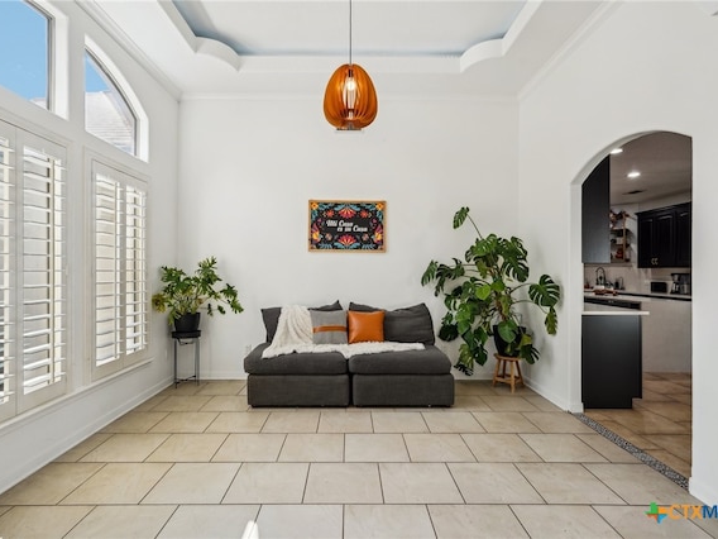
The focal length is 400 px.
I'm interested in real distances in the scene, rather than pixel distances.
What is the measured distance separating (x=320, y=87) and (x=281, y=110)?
55 cm

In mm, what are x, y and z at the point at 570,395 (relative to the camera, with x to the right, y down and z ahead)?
(1927, 1148, 3658)

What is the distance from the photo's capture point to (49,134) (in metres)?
2.61

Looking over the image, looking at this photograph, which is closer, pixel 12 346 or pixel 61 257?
pixel 12 346

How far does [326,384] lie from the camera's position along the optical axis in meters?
3.70

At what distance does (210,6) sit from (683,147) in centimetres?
535

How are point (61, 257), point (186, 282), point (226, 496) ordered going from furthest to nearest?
point (186, 282) → point (61, 257) → point (226, 496)

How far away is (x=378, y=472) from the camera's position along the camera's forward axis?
2533 mm

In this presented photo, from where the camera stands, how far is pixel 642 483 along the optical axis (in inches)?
96.2

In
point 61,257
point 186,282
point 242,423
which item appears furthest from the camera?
point 186,282

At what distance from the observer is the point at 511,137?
15.7 ft

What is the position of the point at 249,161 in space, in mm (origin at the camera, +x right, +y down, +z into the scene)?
(-1305, -1285, 4670)

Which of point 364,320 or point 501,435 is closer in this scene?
point 501,435

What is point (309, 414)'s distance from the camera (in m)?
3.56

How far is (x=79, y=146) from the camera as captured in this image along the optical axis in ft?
9.57

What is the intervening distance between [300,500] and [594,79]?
3842mm

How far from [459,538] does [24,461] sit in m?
2.63

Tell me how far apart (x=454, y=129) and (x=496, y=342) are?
8.26 feet

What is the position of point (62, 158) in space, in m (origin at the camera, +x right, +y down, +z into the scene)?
(-2.09, -0.78, 2.74)

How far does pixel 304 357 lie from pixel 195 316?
1402 mm

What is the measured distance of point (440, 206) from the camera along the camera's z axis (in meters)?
4.77

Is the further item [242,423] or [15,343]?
[242,423]

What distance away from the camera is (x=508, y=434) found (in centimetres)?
316
